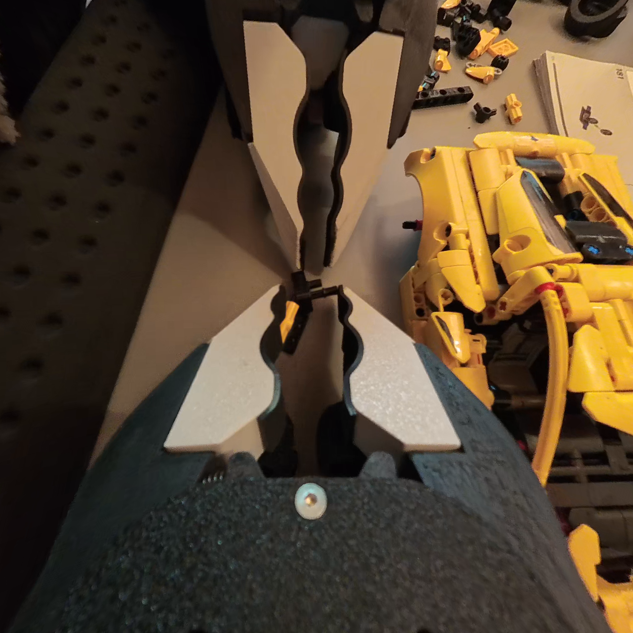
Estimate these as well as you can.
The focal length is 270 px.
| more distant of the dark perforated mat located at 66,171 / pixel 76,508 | the dark perforated mat located at 66,171 |
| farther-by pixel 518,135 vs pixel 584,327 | 4.8 cm |
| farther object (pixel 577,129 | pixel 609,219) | pixel 577,129 |
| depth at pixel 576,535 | 9.2 cm |
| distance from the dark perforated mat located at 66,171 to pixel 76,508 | 17.9 cm |
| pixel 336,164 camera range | 13.2 cm |
